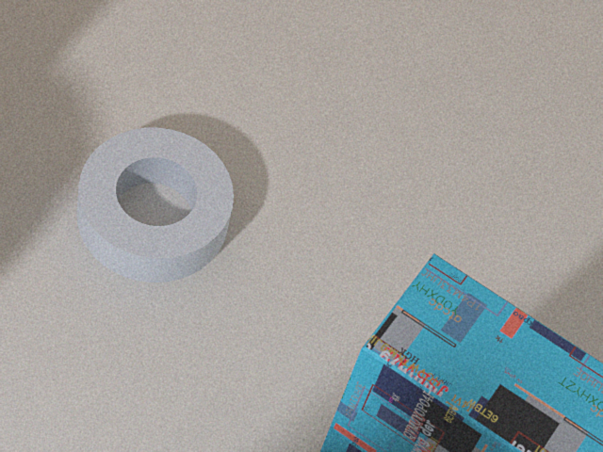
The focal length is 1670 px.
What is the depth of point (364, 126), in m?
0.710
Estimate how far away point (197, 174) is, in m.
0.661
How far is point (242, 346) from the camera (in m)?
0.646
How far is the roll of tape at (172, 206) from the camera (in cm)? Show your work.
True size ~ 5.9 cm
Endpoints: (78, 195), (229, 214)
Size in pixels = sqrt((229 - 78)**2 + (214 - 195)**2) = 152 px
Depth = focal length * true size / size in pixels = 1670 * 5.9 / 152 = 64.8 cm
